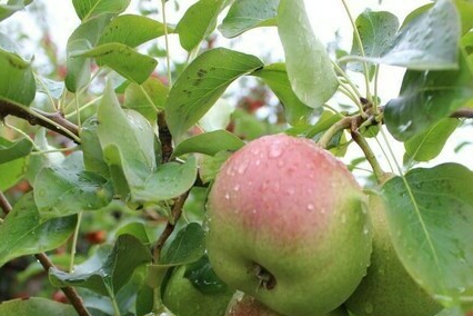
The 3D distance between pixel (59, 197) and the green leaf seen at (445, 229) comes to 0.180m.
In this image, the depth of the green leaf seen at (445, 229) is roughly 0.464m.
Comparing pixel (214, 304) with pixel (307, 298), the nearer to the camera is pixel (307, 298).
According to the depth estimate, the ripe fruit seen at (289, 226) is 0.467m from the camera.
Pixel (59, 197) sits 0.526m from the camera.
